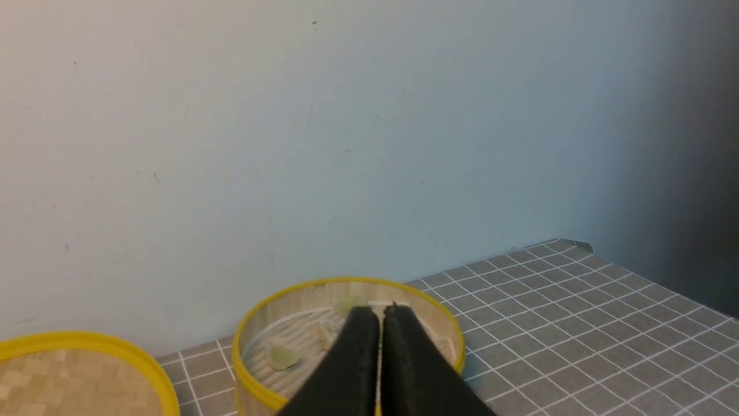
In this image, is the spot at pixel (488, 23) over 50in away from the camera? nope
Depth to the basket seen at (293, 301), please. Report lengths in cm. 67.8cm.
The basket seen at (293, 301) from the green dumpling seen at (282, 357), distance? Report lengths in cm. Around 10.2cm.
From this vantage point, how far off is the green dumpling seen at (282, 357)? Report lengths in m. I'd estimate 0.587m.
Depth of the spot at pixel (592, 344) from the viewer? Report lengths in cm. It's roughly 72.0cm from the lens.
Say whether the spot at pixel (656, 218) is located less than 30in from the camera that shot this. nope
